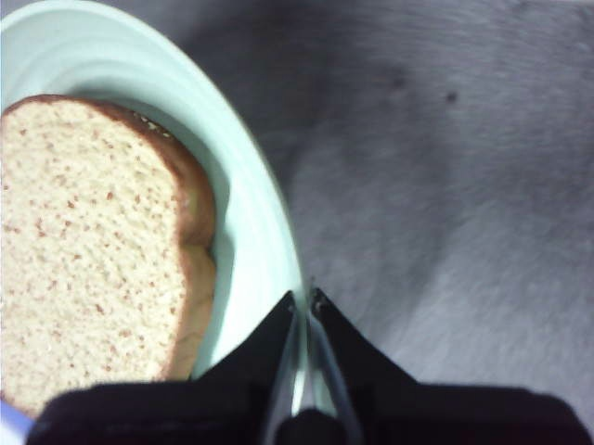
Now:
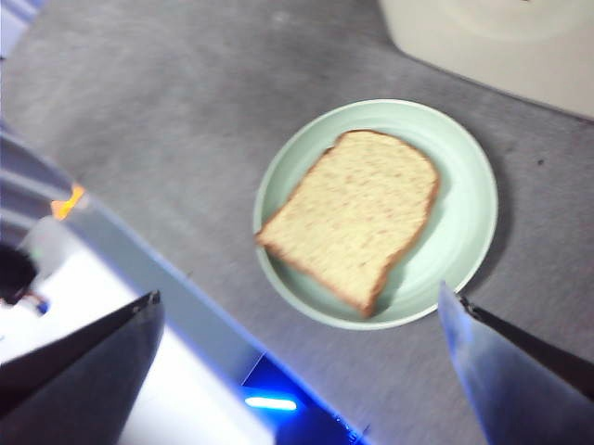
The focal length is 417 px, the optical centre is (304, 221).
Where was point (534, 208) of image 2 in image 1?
[453, 186]
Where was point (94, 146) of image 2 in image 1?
out of view
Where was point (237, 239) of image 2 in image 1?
hidden
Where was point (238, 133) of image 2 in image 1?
hidden
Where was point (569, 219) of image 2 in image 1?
[515, 198]
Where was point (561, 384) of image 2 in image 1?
on the gripper
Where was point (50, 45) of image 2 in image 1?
out of view
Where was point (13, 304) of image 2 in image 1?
out of view
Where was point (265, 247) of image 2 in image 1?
hidden
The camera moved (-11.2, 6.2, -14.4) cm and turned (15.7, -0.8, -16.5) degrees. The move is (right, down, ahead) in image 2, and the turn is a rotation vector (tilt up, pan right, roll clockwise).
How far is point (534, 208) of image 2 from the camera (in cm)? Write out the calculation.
In image 1: (453, 186)
Lens distortion: small
With the camera's turn undone = (453, 186) rotated by (-15.7, 0.8, 16.5) degrees = (451, 347)
Parallax in y = 347 - 208 = 139 px
Pixels from centre = 347 - 221 = 126 px
Depth = (focal length × move down - pixels from centre × move ahead) / parallax = (417 × 6.2 - 126 × (-14.4)) / 139 = (2585.4 - (-1814.4)) / 139 = 4399.8 / 139 = 31.7 cm
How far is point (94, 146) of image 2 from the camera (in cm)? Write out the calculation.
In image 1: out of view, so can't triangulate
Depth by eye ≈ 53.2 cm
